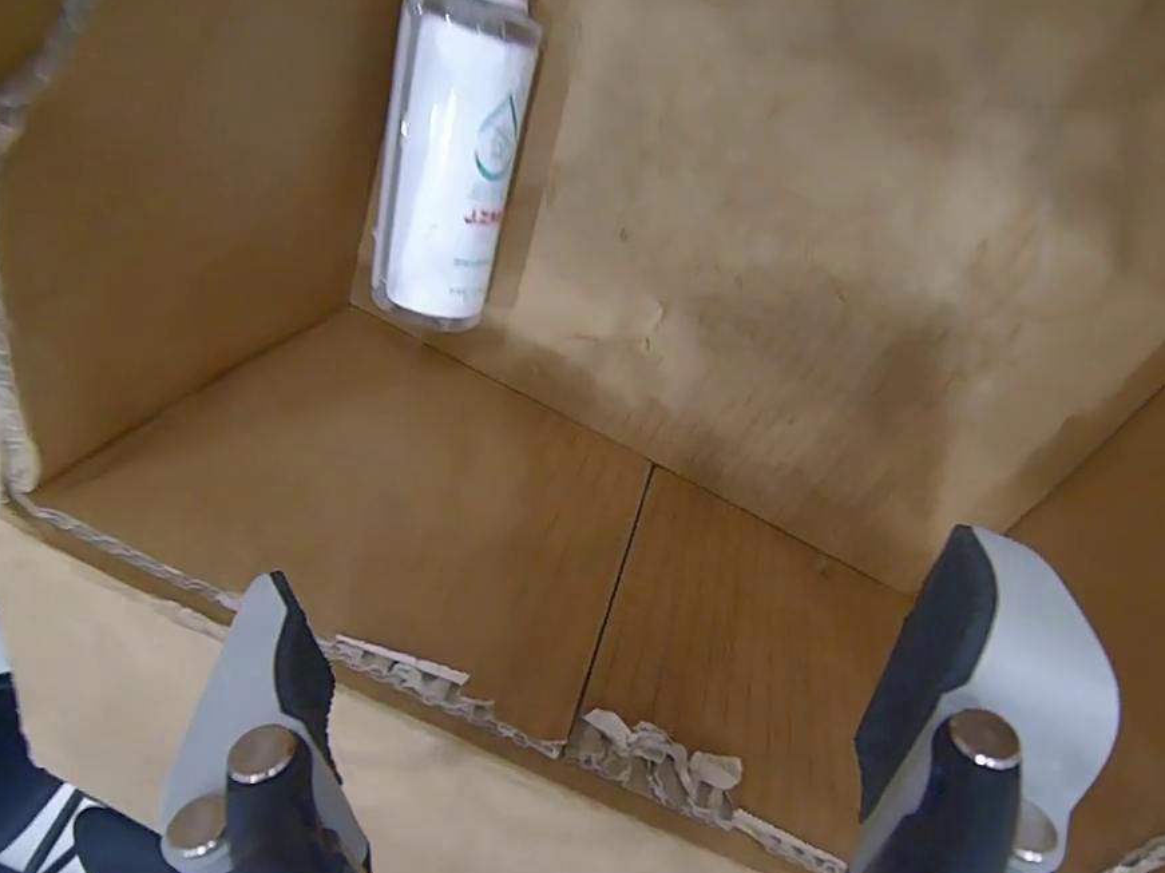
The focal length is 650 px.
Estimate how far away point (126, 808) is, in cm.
20.3
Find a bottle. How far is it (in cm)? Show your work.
Pixel: (456, 151)
Endpoints: (396, 53), (535, 74)
Apparent span = √((535 − 396)² + (74 − 53)²) = 141 px
Physical span ≈ 4.1 cm
Depth = focal length × physical span / apparent span = 650 × 4.1 / 141 = 18.9 cm
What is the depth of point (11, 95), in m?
0.101
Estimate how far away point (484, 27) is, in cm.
17.8
